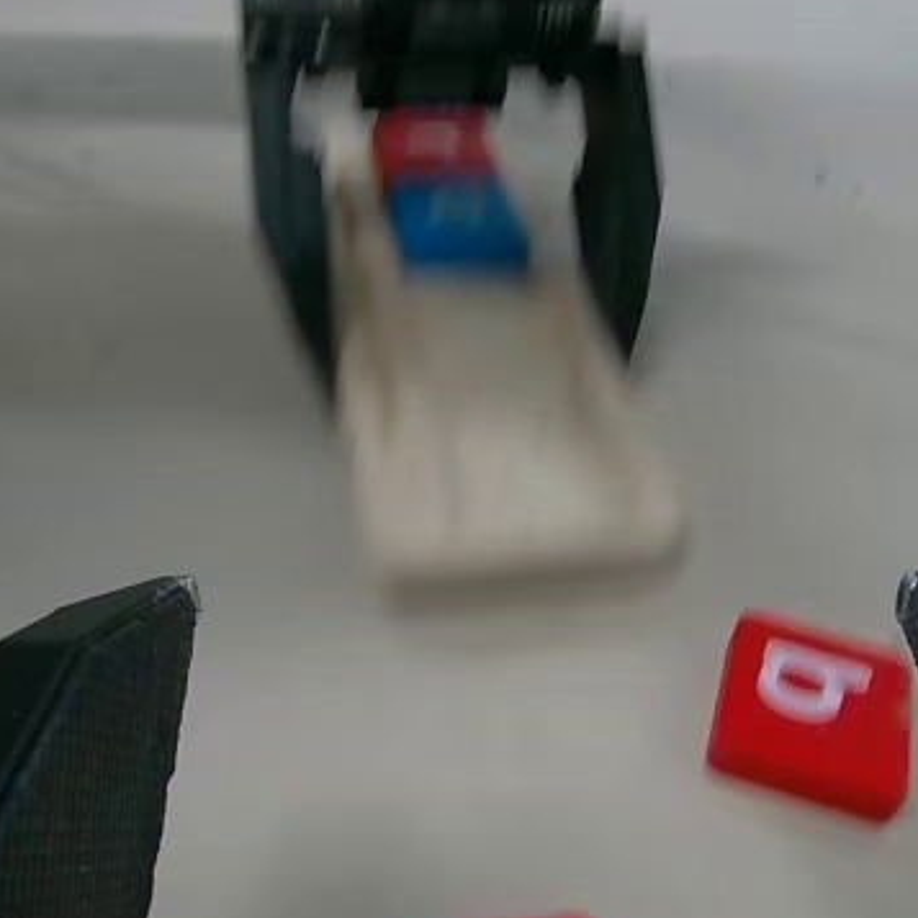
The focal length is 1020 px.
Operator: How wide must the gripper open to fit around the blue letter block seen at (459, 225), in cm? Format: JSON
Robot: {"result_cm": 3.0}
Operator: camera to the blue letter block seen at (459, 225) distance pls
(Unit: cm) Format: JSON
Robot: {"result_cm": 24.0}
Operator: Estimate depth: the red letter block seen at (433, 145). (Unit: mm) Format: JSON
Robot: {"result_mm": 259}
